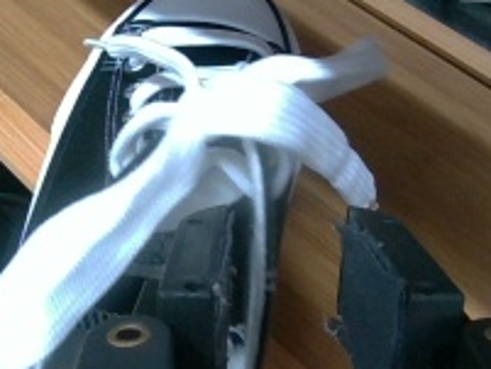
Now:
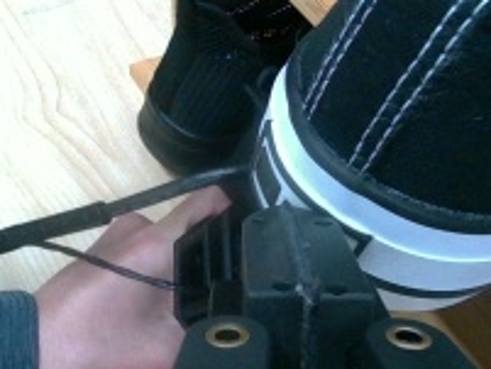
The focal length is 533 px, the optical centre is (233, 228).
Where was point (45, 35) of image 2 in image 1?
out of view
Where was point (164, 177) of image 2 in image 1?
out of view
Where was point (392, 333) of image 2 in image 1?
on the gripper
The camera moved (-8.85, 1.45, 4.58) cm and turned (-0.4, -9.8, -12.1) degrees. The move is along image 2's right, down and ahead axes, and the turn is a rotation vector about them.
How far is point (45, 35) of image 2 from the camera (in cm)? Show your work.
In image 1: out of view, so can't triangulate
Estimated depth ≈ 44.3 cm
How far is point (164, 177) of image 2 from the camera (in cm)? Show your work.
In image 1: out of view, so can't triangulate
Estimated depth ≈ 37.6 cm
